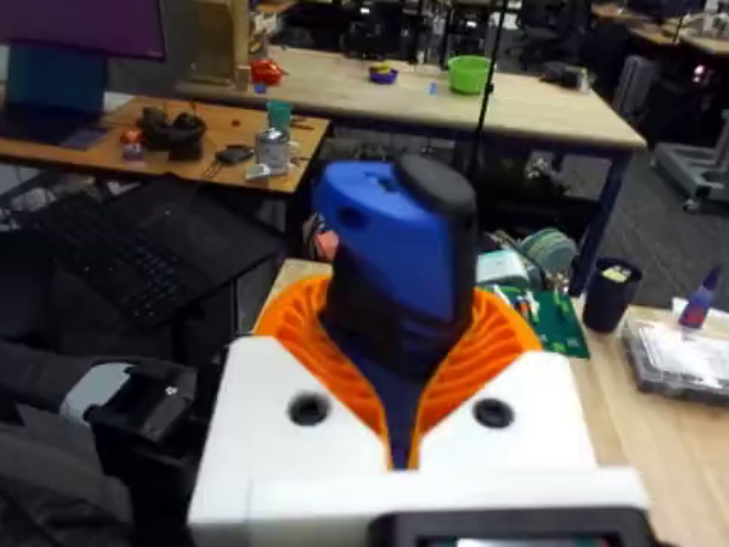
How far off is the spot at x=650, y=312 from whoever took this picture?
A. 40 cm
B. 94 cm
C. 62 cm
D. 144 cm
B.

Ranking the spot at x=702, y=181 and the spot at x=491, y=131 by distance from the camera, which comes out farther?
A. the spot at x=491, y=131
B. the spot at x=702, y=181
B.

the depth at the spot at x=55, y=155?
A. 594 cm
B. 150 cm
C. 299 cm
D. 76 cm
B.

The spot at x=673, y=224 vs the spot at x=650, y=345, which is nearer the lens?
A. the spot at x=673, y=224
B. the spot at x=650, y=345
B.

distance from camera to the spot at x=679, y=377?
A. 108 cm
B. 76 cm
B.

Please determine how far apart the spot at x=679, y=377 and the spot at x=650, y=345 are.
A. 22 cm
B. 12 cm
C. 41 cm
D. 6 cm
D.

